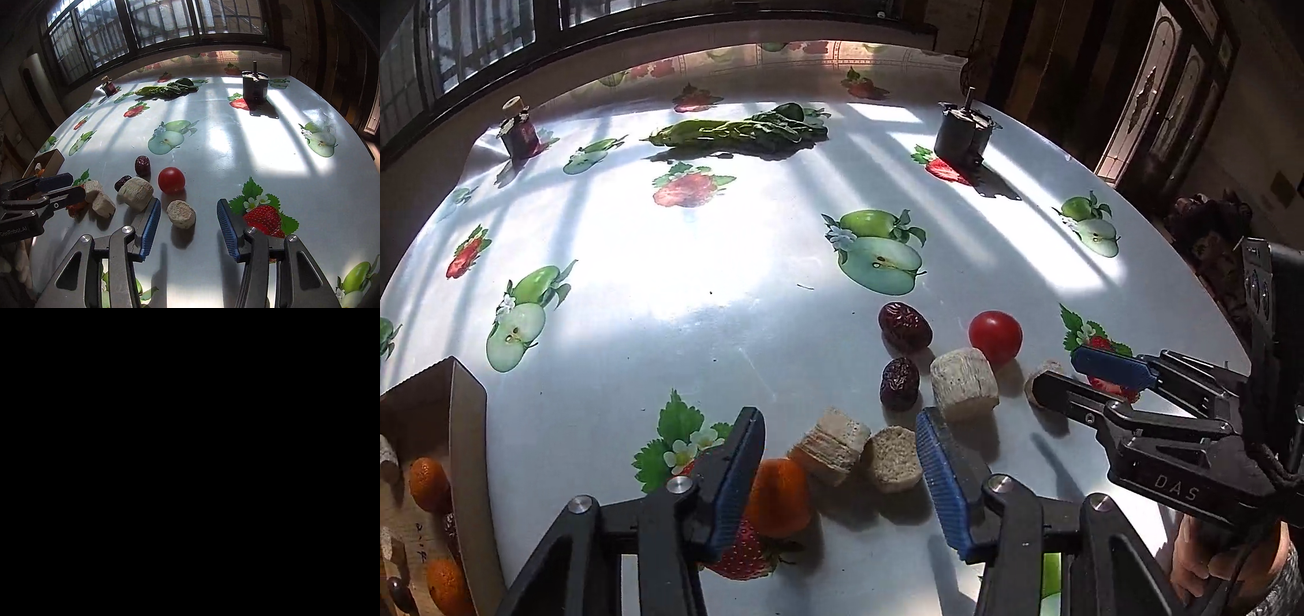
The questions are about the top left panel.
A gripper closing on the small round tan chunk at pixel (181, 214) needs an opening of about 3 cm.
Between the table at pixel (238, 146) and the shiny red tomato at pixel (171, 180), the one that comes first in depth is the shiny red tomato.
Along the camera's viewing axis, the small round tan chunk at pixel (181, 214) is 12 cm out.
